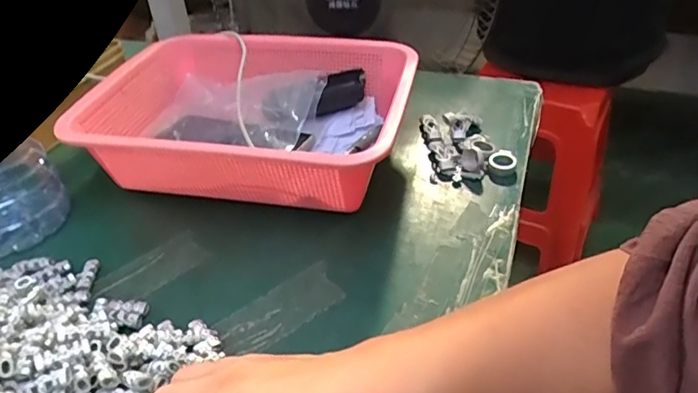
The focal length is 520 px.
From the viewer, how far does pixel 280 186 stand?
44.3 cm

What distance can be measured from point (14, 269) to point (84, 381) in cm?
17.2

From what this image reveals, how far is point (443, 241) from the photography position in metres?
0.43

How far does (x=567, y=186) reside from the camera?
1186 millimetres

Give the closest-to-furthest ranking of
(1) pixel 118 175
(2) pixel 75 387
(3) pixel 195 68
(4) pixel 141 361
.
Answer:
(2) pixel 75 387
(4) pixel 141 361
(1) pixel 118 175
(3) pixel 195 68

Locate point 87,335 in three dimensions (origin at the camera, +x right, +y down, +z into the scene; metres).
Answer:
(-0.165, 0.087, 0.329)

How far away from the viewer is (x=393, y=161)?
1.761ft

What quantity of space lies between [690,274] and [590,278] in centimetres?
5.4

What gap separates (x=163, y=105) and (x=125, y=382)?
33.6cm

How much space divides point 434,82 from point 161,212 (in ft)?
1.17

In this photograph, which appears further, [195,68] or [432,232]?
[195,68]

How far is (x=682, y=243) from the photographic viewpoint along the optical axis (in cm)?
27.8

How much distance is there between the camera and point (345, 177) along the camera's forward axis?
16.39 inches

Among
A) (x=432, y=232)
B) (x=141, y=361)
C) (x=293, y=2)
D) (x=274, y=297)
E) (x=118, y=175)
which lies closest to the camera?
(x=141, y=361)

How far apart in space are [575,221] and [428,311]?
968 millimetres

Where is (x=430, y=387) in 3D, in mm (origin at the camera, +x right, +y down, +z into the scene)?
(40, 93, 254)

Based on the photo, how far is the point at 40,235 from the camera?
0.47 metres

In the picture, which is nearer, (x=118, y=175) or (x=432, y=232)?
(x=432, y=232)

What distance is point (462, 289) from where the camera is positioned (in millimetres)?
393

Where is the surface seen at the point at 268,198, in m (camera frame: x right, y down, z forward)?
(-0.071, 0.001, 0.463)

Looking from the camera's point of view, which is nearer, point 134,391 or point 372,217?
point 134,391

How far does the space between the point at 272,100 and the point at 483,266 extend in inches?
10.34

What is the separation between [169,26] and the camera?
0.62 meters
